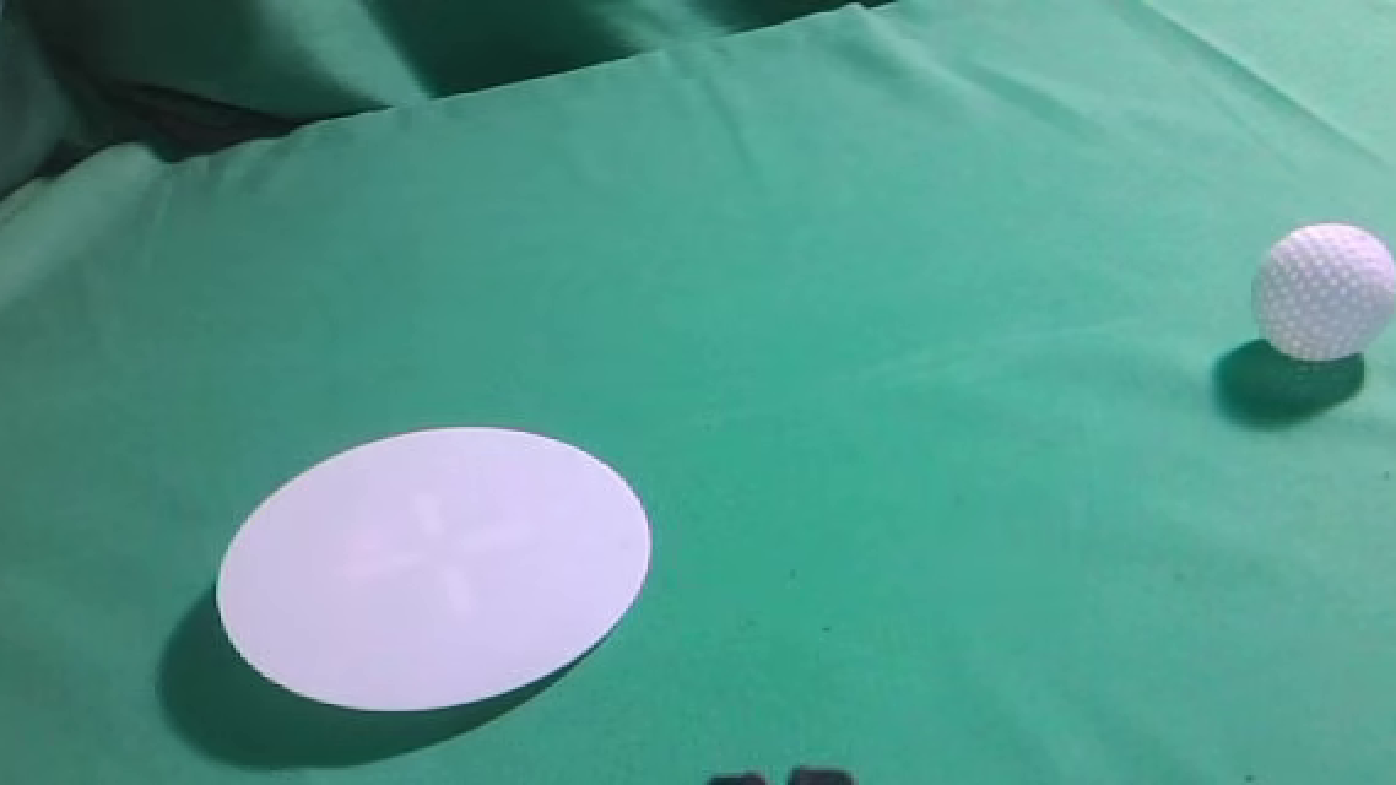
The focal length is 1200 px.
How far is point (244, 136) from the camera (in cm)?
65.8
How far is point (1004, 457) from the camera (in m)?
0.36
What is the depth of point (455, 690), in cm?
30.7
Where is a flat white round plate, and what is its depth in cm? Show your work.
Pixel: (435, 565)
Edges: (222, 616), (648, 521)
Size in the image = √((648 − 222)² + (616 − 521)²) = 436 px
True size ≈ 11.8 cm
Distance = focal length × true size / size in the image = 1200 × 11.8 / 436 = 32.5 cm
